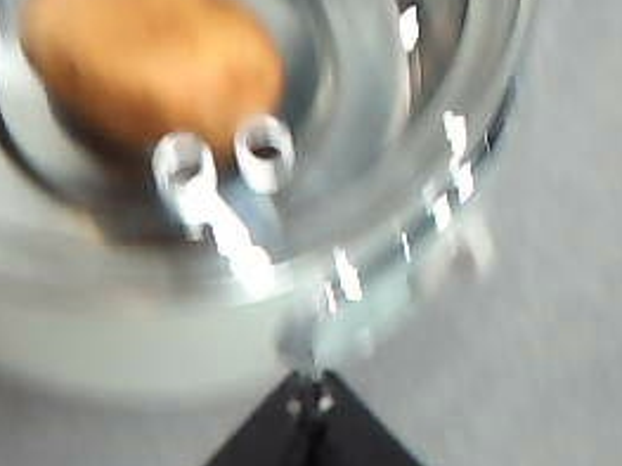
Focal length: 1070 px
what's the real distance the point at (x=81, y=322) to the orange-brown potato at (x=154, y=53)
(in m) around 0.107m
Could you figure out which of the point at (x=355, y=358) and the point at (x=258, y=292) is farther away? the point at (x=355, y=358)
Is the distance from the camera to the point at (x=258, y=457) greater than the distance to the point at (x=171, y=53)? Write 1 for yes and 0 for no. 0
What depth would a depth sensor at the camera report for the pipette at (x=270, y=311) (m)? no pipette visible
